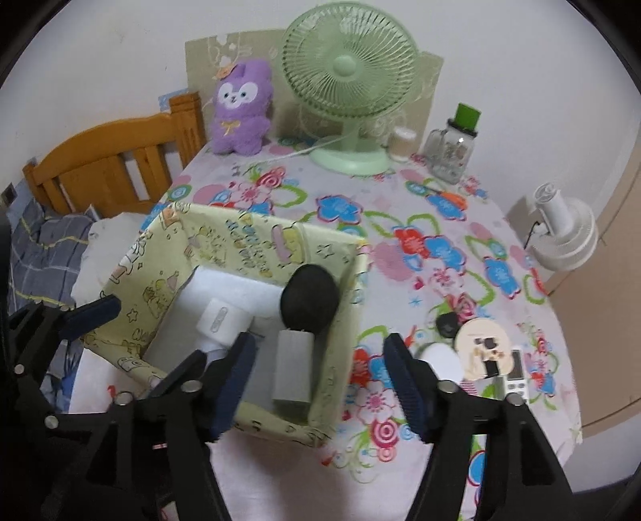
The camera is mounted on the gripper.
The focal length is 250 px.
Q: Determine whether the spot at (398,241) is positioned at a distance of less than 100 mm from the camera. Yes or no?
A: No.
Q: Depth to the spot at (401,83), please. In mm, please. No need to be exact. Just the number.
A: 271
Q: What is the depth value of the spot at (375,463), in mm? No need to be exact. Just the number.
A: 168
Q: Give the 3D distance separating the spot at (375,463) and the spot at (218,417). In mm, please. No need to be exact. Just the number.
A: 180
